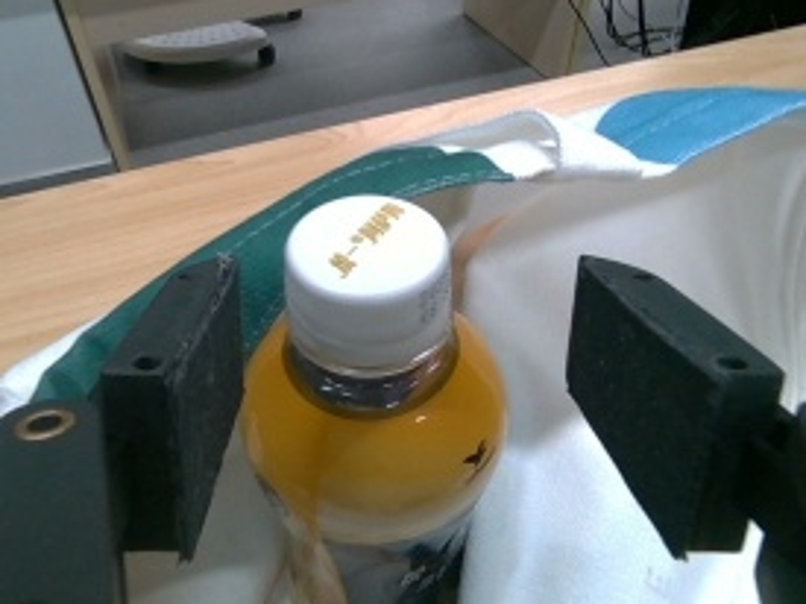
Query: Judging by the image, how wide do you think the white cap is?
Result: 0.029 m, roughly.
